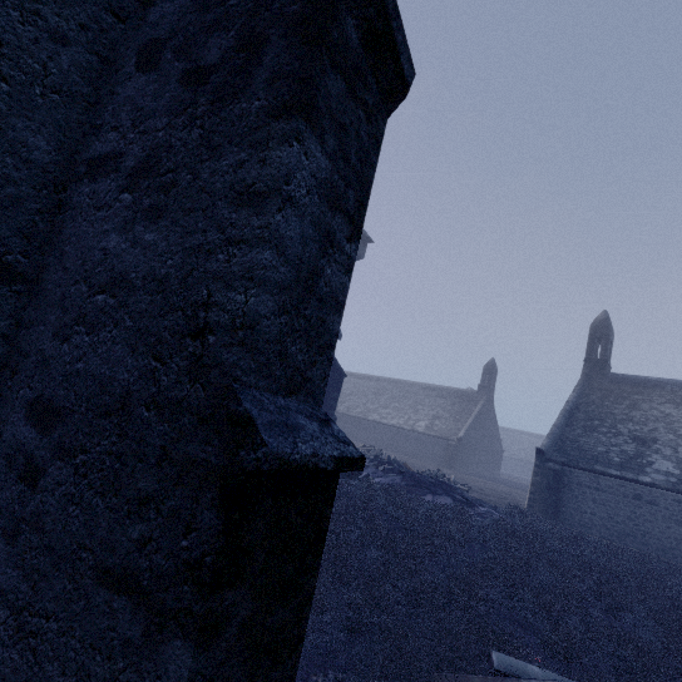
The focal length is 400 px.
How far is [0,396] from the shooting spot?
1571mm

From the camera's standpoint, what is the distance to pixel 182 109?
61.8 inches

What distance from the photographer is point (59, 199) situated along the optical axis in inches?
67.3

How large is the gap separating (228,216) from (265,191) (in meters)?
0.15

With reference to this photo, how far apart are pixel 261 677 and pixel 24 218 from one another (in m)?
1.87

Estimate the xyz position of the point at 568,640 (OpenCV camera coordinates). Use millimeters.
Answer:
(2902, 3815, 4867)

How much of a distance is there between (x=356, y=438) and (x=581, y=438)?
2938 cm

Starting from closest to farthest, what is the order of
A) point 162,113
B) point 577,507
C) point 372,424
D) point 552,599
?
1. point 162,113
2. point 552,599
3. point 577,507
4. point 372,424

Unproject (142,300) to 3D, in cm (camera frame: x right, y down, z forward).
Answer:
(-68, -14, 140)

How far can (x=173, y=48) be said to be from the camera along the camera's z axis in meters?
1.69

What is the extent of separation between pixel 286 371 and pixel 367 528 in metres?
7.02

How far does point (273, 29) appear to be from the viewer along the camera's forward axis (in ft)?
4.97

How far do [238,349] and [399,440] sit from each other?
43996 millimetres

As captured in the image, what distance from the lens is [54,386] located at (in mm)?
1465

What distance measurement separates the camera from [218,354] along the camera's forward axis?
1.22 metres

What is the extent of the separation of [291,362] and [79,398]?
0.73 m

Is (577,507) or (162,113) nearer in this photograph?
(162,113)

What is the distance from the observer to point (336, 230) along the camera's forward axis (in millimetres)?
1661

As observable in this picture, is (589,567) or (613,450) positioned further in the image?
(613,450)

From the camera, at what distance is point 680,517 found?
52.5 ft

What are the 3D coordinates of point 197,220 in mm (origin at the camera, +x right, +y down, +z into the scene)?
(-483, -406, 1393)

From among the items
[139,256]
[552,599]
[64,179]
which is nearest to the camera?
[139,256]

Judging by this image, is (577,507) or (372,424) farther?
(372,424)
